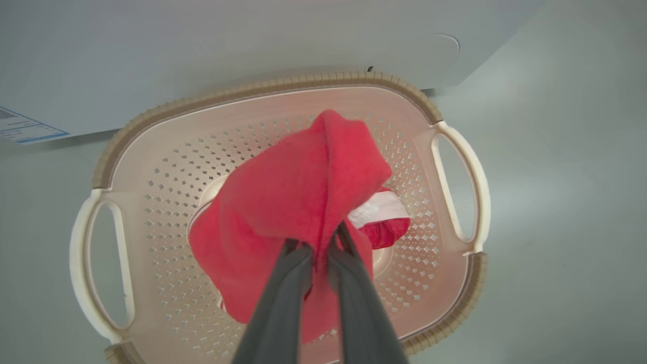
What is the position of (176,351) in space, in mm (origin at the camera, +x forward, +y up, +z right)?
(202, -132, -125)

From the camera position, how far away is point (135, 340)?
0.583ft

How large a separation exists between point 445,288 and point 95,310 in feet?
0.877

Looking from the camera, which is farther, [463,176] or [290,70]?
[463,176]

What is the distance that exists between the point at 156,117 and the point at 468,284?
11.22 inches

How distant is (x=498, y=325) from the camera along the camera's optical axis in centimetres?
39.7

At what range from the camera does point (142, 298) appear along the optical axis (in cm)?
19.6

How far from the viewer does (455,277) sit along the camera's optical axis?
0.215 meters

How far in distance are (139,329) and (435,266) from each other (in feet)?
0.851

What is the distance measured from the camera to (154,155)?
0.216 meters

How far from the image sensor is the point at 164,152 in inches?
8.70

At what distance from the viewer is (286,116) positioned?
0.774ft

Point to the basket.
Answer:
(262, 85)

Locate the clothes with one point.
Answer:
(283, 201)

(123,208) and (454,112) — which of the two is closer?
(123,208)

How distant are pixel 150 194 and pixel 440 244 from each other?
0.278 metres

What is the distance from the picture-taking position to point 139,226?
0.212 m

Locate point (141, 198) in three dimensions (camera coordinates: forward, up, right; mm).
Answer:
(217, -4, -163)
